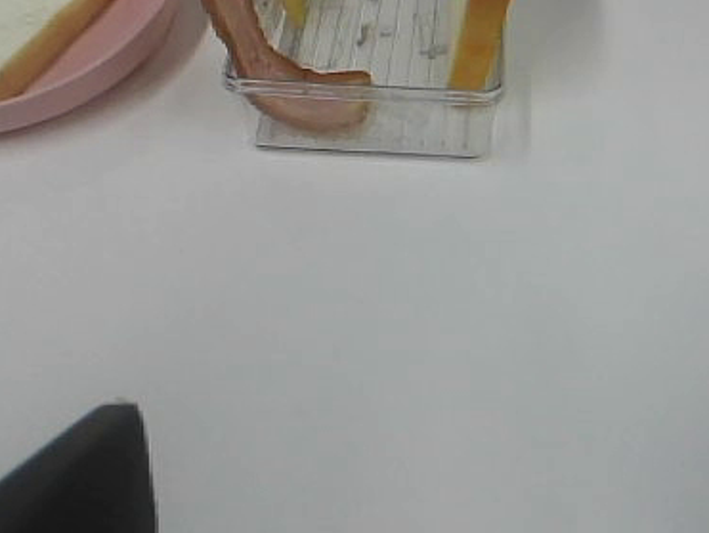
What's the distance to point column 612, row 12 from the camera position? approximately 53.7 cm
What's the distance from my viewpoint to point column 492, row 86? approximately 44.7 cm
Point column 322, row 54 — depth? approximately 52.8 cm
how far away is point column 492, row 86 from point column 322, row 54 approximately 12.1 cm
I'd like the distance from the camera to point column 232, row 285. approximately 43.8 cm
What's the distance from my viewpoint to point column 123, row 69? approximately 50.4 cm
How much depth separates point column 534, row 409 from point column 249, row 230? approximately 6.6 cm
